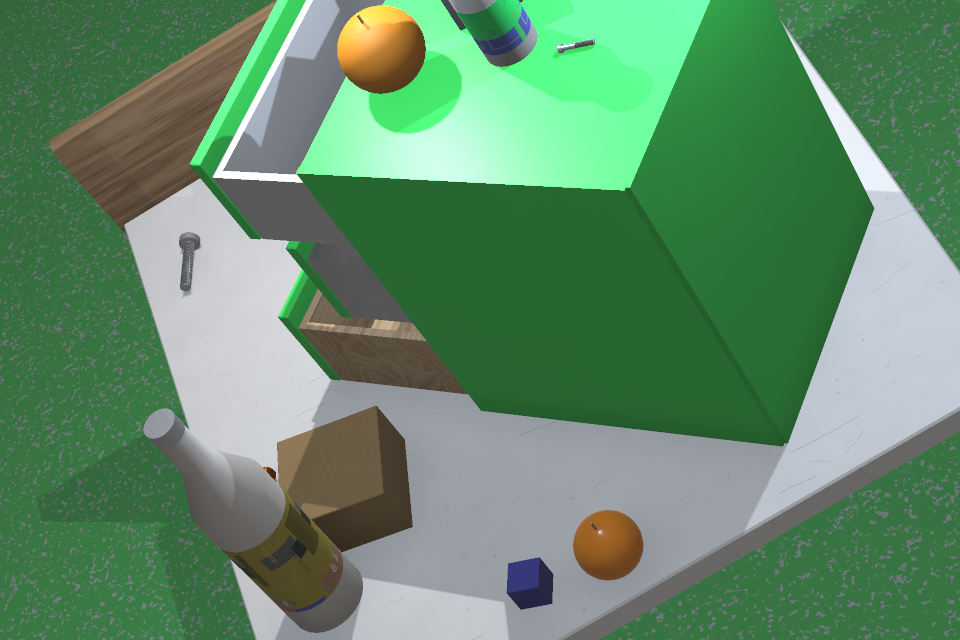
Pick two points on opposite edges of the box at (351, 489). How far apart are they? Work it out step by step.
Physical size ≈ 12.0 cm
Opposite edges: (328, 423), (370, 541)
Size in the image = √((370 - 328)² + (541 - 423)²) = 125 px
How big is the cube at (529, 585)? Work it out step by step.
Physical size ≈ 4.0 cm
Opposite edges: (525, 560), (534, 606)
Size in the image = √((534 - 525)² + (606 - 560)²) = 47 px
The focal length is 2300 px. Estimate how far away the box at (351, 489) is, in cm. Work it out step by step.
Distance = focal length · physical size / size in the image = 2300 · 12.0 / 125 = 220.8 cm
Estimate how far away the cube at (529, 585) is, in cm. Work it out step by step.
Distance = focal length · physical size / size in the image = 2300 · 4.0 / 47 = 195.7 cm
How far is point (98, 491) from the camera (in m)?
3.372
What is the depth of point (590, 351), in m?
2.008
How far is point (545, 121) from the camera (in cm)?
184.3
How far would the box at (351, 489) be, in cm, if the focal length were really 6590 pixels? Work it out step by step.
Distance = focal length · physical size / size in the image = 6590 · 12.0 / 125 = 632.6 cm
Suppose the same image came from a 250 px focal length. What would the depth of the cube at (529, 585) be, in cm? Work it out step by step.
Distance = focal length · physical size / size in the image = 250 · 4.0 / 47 = 21.3 cm
